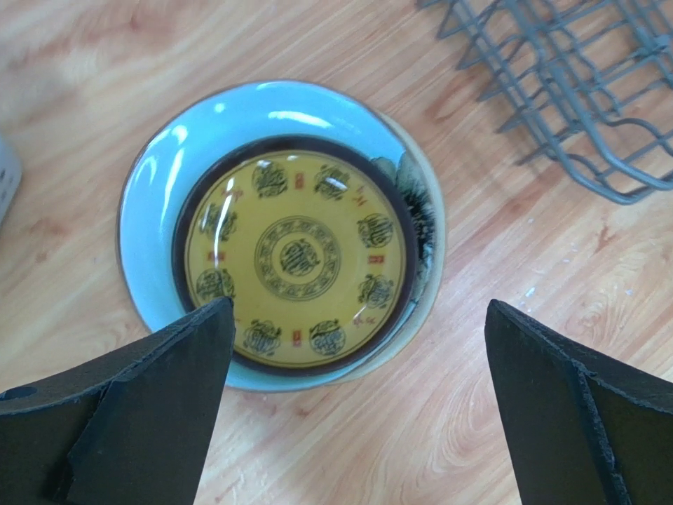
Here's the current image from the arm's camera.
Estimate how much forward motion is left before the fingertips draw even with the small yellow-patterned plate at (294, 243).
Answer: 11.5 centimeters.
How far must I translate sideways so my jaws align with the dish rack at (627, 81)?
Answer: Right by 21.5 centimeters.
What is the forward (approach-axis) distance from the jaw tips to the dish rack at (627, 81)?
Answer: 26.6 centimeters.
How far should you strafe to line up with the small yellow-patterned plate?
Answer: Left by 4.4 centimeters.
